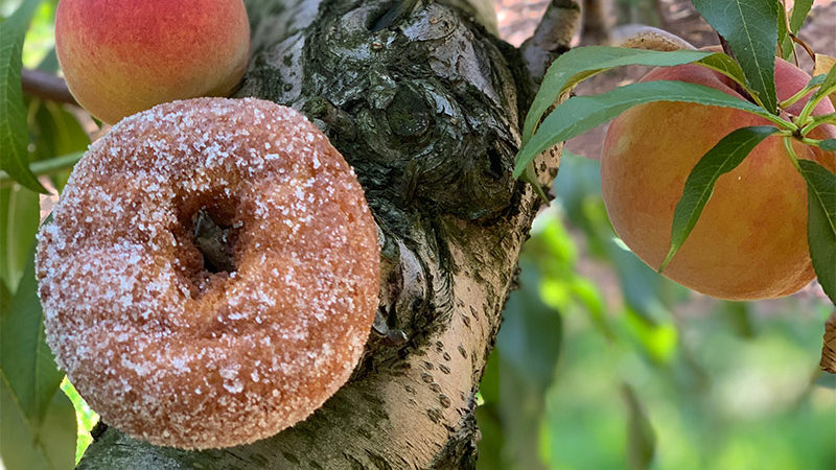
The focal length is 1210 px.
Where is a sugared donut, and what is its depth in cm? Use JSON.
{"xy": [200, 305], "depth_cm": 29.5}
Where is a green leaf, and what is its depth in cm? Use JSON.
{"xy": [619, 103], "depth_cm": 33.4}
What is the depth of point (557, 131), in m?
0.33
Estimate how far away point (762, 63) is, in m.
0.37
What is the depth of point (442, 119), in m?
0.39
